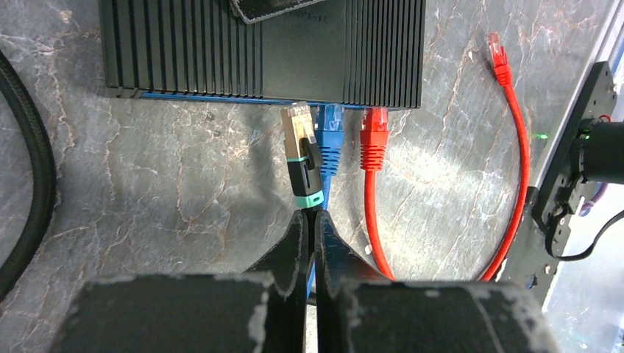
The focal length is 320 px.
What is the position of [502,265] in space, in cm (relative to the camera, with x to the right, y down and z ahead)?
(17.4, 8.2, 29.7)

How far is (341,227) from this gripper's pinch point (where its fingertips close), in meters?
0.041

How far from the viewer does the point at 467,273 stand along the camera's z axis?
267mm

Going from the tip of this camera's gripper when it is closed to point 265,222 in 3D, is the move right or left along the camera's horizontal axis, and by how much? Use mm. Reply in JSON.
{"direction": "left", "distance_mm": 24}

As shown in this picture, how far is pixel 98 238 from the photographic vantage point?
0.120 meters

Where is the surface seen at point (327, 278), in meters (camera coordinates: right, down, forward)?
(0.002, 0.024, 0.075)

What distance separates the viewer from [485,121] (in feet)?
0.825

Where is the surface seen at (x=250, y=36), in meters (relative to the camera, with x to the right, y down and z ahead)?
(-0.024, -0.051, 0.115)

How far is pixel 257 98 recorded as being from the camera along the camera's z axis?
0.121m

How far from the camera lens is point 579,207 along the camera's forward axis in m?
0.373

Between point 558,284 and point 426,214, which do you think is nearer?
point 426,214

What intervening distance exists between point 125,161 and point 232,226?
5.2 centimetres

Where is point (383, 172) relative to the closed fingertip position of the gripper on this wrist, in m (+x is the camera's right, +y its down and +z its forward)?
(0.043, -0.022, 0.048)

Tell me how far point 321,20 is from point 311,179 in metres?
0.065

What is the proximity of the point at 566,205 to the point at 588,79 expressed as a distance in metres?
0.143

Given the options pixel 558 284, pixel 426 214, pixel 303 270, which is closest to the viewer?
pixel 303 270

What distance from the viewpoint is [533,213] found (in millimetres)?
315

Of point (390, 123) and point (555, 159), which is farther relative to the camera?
point (555, 159)

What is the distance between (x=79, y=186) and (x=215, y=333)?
0.115 meters

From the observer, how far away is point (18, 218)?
0.350ft

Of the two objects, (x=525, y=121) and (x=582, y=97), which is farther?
(x=582, y=97)

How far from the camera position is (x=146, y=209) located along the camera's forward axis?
0.128 meters

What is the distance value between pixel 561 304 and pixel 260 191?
43.8cm

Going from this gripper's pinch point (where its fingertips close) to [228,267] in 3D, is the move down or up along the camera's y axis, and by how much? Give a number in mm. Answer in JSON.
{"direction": "down", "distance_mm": 24}

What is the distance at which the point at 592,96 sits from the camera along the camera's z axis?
13.24 inches

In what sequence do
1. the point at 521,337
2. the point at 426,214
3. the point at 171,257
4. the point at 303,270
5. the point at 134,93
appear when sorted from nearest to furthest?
the point at 521,337 → the point at 303,270 → the point at 134,93 → the point at 171,257 → the point at 426,214

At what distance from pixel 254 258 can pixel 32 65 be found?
11.3 centimetres
